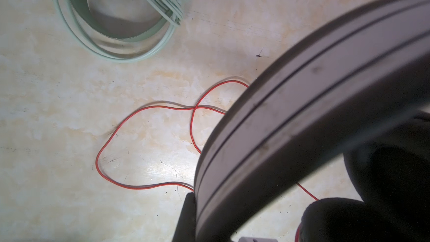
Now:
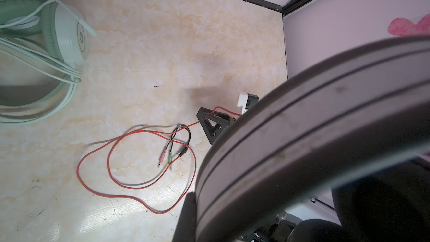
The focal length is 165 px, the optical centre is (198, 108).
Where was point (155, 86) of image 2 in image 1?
[258, 56]
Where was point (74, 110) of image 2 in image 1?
[163, 61]
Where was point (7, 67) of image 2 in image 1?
out of view
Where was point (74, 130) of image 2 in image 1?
[158, 84]
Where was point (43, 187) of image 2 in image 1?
[119, 136]
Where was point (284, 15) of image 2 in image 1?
out of view
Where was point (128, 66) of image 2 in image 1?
[233, 20]
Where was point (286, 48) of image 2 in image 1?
out of view
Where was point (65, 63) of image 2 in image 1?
out of view
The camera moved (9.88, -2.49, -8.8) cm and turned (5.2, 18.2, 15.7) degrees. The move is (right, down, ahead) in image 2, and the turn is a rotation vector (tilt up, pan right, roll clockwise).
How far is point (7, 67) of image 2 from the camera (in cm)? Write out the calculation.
Same point in image 1: out of view, so can't triangulate
Depth by eye ≈ 30.4 cm
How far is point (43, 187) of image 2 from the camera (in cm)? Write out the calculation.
Same point in image 1: (119, 136)
Lens distortion: small, but non-square pixels can throw off triangulation
Depth by eye ≈ 32.1 cm
